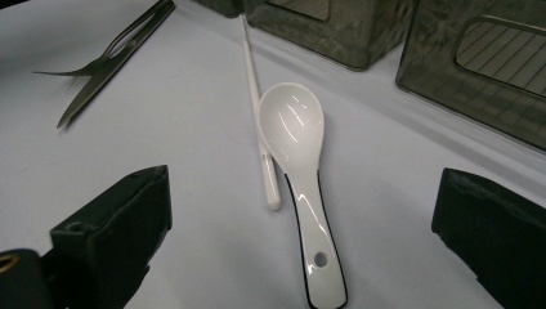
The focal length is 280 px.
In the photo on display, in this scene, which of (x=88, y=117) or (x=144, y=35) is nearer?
(x=88, y=117)

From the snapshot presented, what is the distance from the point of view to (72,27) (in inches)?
13.79

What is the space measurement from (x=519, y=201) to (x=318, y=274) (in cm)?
8.4

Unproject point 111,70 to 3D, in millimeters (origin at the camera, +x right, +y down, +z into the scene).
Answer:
(-154, -80, 265)

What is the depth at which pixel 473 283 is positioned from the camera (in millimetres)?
119

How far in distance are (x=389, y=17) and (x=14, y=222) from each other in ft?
0.945

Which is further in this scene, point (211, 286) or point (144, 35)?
point (144, 35)

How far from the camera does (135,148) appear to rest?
198mm

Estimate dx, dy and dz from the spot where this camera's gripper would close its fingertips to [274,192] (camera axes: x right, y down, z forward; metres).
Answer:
(-0.008, 0.015, 0.047)

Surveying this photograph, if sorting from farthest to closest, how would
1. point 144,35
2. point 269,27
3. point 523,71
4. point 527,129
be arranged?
1. point 144,35
2. point 269,27
3. point 523,71
4. point 527,129

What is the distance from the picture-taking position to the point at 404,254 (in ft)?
0.429

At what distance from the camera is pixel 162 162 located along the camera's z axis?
187 mm

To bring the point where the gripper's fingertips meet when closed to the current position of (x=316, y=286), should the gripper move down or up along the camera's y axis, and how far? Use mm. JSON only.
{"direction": "down", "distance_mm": 53}

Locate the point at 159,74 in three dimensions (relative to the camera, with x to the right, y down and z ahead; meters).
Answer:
(-0.105, -0.074, 0.258)

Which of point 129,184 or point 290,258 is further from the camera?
point 290,258

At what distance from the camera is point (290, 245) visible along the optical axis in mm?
141

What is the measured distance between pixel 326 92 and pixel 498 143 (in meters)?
0.112

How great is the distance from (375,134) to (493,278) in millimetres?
118

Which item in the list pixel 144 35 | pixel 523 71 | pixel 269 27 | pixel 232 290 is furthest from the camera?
pixel 144 35

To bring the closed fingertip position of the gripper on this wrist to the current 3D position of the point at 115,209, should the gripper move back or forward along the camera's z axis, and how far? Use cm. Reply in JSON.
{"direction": "back", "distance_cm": 5.0}

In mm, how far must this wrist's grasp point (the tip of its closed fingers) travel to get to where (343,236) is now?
52

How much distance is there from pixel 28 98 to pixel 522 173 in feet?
1.252

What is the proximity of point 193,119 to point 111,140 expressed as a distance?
0.206ft

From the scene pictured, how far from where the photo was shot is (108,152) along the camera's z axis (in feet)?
0.654

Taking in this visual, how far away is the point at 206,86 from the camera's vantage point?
0.771ft

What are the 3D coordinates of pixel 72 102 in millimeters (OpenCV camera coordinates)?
(-171, -45, 238)

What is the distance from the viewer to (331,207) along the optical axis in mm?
151
